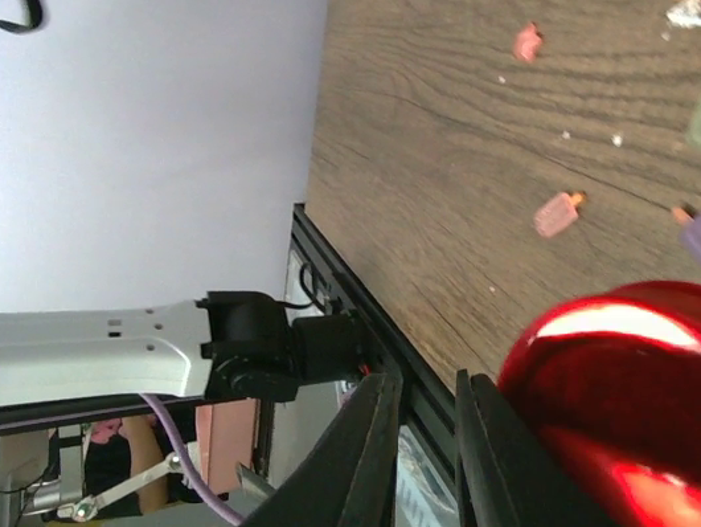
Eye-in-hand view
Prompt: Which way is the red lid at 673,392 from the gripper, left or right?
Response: right

